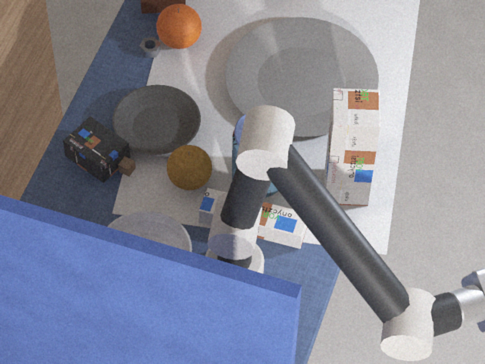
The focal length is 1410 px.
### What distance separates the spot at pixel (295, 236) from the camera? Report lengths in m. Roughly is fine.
Approx. 2.2 m.

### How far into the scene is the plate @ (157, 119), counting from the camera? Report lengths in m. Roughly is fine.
Approx. 2.4 m.

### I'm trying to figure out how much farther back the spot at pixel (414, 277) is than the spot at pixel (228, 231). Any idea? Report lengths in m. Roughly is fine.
Approx. 1.0 m.

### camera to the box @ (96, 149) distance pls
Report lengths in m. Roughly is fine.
Approx. 2.3 m.

